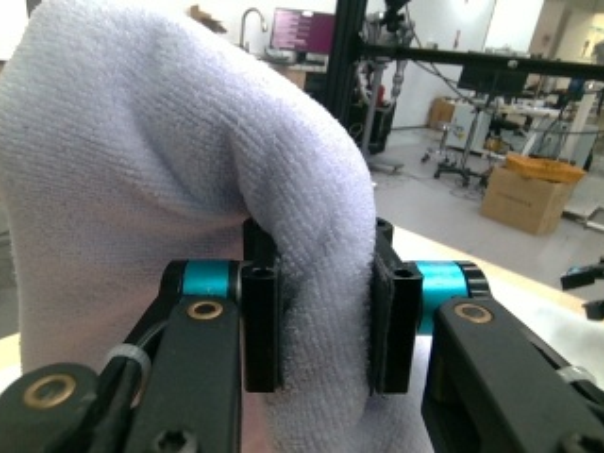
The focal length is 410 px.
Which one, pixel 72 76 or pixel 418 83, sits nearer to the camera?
pixel 72 76

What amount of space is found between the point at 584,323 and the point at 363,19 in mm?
1176

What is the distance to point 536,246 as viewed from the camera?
8.712 feet

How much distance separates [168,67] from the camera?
0.286 ft

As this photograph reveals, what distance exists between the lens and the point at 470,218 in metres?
2.977

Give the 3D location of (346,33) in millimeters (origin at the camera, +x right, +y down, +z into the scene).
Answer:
(151, -669, 1419)

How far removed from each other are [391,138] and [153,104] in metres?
5.339

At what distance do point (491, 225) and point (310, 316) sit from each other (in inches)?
121.77

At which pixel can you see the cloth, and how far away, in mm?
(325, 312), 84 mm

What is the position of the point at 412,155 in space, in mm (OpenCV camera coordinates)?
(1232, -797, 4693)

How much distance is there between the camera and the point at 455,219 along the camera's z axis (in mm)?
2900

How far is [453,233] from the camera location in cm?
266.0

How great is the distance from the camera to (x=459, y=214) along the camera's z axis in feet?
9.950

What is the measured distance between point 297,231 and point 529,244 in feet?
9.663

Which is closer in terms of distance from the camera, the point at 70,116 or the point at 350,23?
the point at 70,116

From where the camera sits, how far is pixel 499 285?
690 millimetres

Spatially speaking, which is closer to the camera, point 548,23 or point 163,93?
point 163,93

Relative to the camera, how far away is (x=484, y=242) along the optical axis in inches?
101.18
